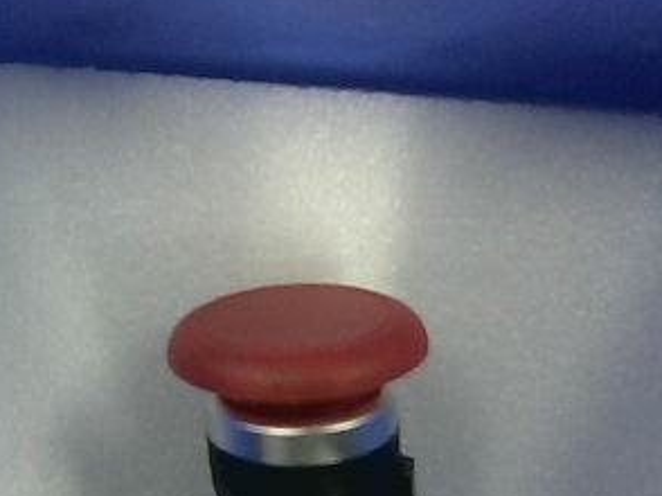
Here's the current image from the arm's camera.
To grasp the red button located at 291,352, the gripper must open about 0.038 metres.
In camera coordinates, the red button located at 291,352 has a depth of 0.149 metres.
